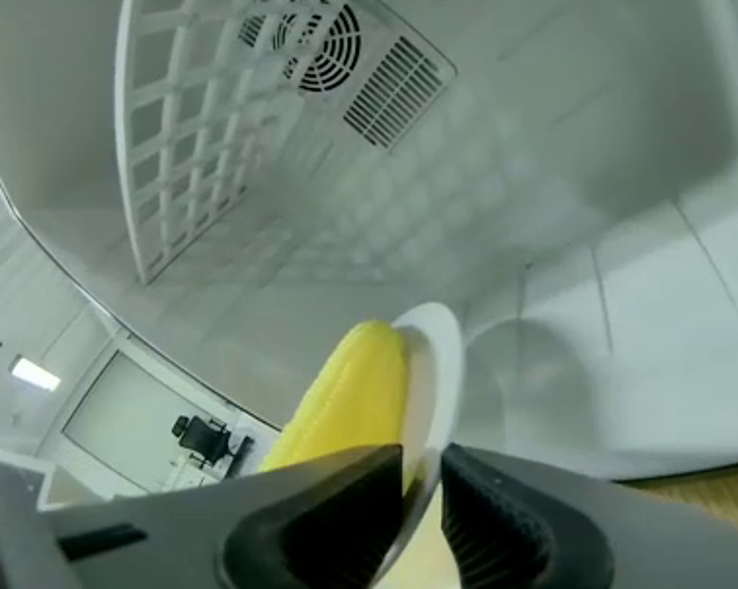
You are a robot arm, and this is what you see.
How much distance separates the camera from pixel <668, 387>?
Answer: 3.2in
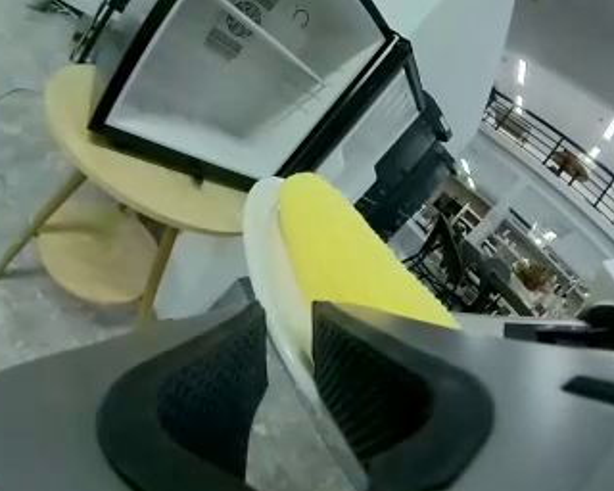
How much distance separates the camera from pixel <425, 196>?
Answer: 85.4in
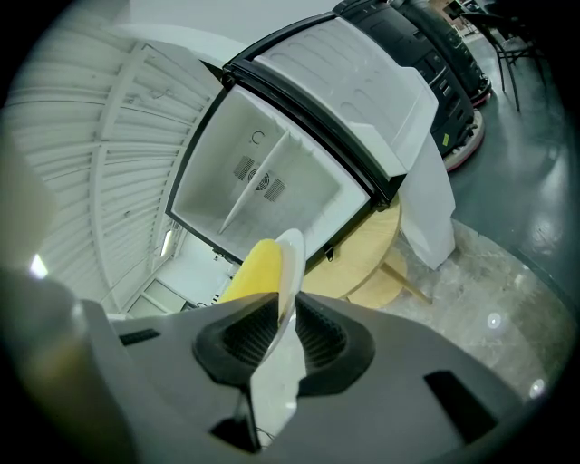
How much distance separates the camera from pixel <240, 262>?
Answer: 16.1in
